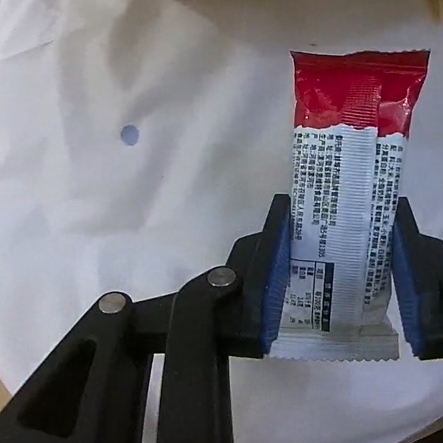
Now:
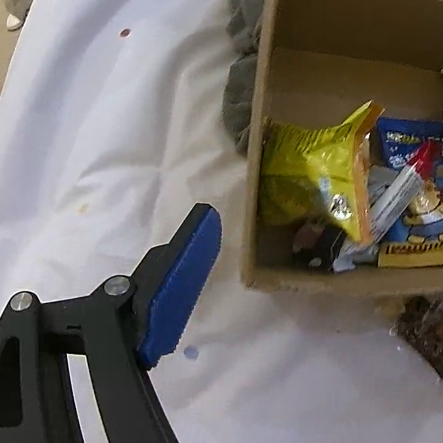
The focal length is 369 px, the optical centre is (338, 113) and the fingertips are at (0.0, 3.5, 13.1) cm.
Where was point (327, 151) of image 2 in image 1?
out of view
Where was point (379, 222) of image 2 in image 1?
out of view
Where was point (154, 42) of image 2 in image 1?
out of view
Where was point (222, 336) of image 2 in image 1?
[160, 94]
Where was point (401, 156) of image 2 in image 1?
out of view
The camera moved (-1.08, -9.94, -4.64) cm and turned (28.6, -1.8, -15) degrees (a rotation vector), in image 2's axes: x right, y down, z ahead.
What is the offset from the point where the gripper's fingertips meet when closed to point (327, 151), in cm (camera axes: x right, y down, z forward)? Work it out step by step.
Same point in image 1: out of view, so can't triangulate
Depth by eye ~ 21.3 cm
Right of the camera = (x - centre x) * depth / focal length = (327 - 338) * 21.3 / 369 = -0.6 cm
Down from the camera = (y - centre y) * depth / focal length = (151 - 113) * 21.3 / 369 = 2.2 cm
Offset = (right, down, depth) - fingertips = (-0.6, 2.2, 21.3) - (0.0, 3.5, 13.1) = (-0.6, -1.3, 8.2) cm
Between the fingers? no
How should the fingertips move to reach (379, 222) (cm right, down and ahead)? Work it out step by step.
Same point in image 1: out of view, so can't triangulate
Depth by eye ~ 21.9 cm
Right of the camera ~ 2.5 cm
Down from the camera ~ 6.7 cm
Offset = (right, down, depth) - fingertips = (2.5, 6.7, 21.9) - (0.0, 3.5, 13.1) = (2.5, 3.2, 8.8) cm
Between the fingers? no
